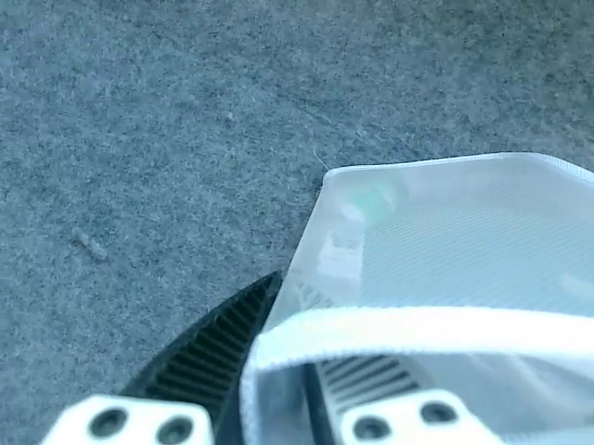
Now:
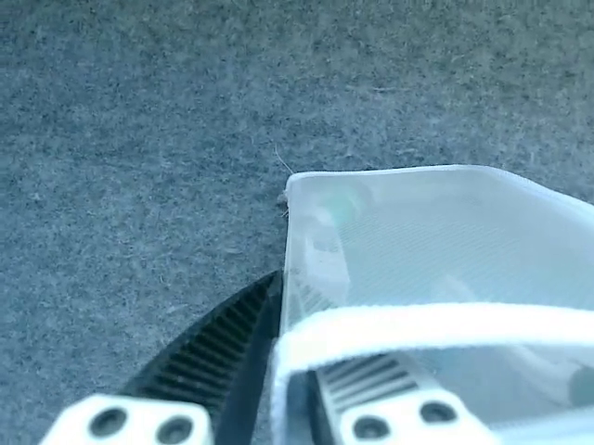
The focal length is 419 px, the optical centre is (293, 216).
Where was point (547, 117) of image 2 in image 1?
out of view
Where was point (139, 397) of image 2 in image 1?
on the gripper
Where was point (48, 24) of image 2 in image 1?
out of view
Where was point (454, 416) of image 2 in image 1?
on the gripper
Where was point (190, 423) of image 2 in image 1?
on the gripper
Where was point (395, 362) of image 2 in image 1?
on the gripper
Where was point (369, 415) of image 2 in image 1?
on the gripper
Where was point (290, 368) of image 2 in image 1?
moved
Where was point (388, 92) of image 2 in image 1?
out of view
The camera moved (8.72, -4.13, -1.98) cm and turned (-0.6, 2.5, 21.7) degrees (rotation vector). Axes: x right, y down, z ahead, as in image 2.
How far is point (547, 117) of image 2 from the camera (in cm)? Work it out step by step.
Same point in image 1: out of view, so can't triangulate
Depth ≈ 28.6 cm
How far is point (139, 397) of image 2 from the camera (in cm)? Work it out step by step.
Same point in image 1: it moves with the camera, so can't triangulate
Depth ≈ 7.9 cm
